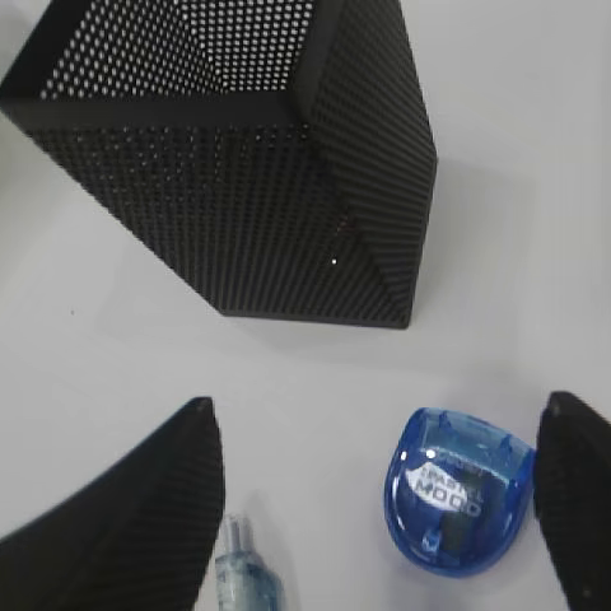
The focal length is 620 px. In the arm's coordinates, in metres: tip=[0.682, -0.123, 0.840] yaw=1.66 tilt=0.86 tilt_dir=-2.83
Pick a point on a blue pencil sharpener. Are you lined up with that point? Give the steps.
Blue pencil sharpener: at (461, 508)
Where the gripper would land, going straight down: (423, 452)
Gap right in the picture ≈ 0.009 m
Gap up in the picture ≈ -0.014 m
Picture right, in the arm's axes = (cos(yaw), sin(yaw)) = (cos(1.66), sin(1.66)) = (-0.089, 0.996)
Picture up, in the arm's axes = (-sin(yaw), cos(yaw)) = (-0.996, -0.089)
Move = gap right × picture right + gap up × picture up = 0.009 × (-0.089, 0.996) + (-0.014) × (-0.996, -0.089) = (0.013, 0.010) m
Goal = tip + move = (0.682, -0.123) + (0.013, 0.010) = (0.695, -0.113) m
Distance to move = √(0.013² + 0.010²) = 0.016 m
Lined up (within 0.02 m)? 0.016 < 0.02, so yes
